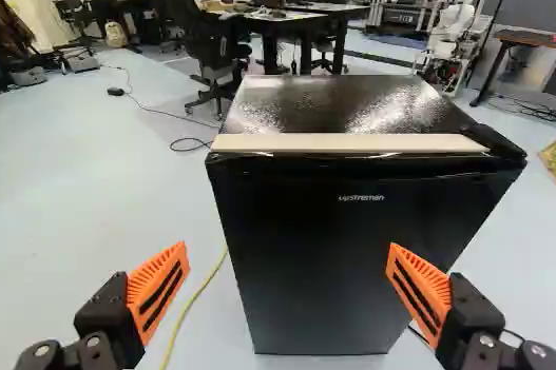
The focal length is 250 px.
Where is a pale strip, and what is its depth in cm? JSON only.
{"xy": [351, 142], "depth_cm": 40.0}
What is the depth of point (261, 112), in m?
0.49
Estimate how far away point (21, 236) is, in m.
1.30
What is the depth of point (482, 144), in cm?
39.5
